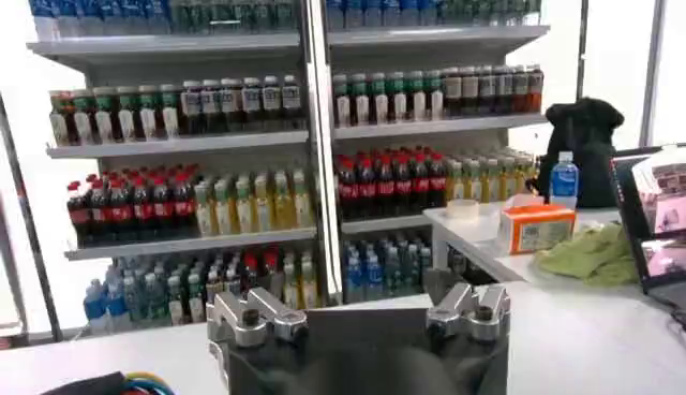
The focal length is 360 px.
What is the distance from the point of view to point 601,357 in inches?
16.50

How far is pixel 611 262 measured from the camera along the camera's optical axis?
1.962 ft

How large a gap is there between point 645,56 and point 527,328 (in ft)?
8.485

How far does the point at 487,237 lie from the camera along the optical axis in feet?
2.606

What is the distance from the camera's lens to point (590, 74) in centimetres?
219.9

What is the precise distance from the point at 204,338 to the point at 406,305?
0.279 m

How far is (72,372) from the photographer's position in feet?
1.250

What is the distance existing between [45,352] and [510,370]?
21.16 inches

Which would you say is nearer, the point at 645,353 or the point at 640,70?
the point at 645,353

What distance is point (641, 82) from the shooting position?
221.1 centimetres

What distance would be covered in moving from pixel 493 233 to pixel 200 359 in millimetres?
664

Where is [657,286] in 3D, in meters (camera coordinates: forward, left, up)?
(0.549, -0.485, -0.128)

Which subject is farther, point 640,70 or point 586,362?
point 640,70

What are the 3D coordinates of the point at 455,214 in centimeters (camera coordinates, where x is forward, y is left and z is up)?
(91.9, -27.8, -2.6)

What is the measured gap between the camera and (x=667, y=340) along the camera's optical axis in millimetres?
451

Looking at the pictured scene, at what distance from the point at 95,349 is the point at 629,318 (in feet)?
2.308

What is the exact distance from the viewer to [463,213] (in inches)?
35.47

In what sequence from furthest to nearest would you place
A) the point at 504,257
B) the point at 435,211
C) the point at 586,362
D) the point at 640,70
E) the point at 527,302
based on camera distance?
the point at 640,70
the point at 435,211
the point at 504,257
the point at 527,302
the point at 586,362

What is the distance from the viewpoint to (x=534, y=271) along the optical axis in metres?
0.637

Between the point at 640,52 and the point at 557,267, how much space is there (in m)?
2.370

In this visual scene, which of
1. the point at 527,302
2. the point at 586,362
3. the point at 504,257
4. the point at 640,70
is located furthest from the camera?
the point at 640,70

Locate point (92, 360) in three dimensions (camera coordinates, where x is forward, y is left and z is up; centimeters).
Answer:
(40.1, 29.1, -17.8)

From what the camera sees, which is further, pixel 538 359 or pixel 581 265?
pixel 581 265
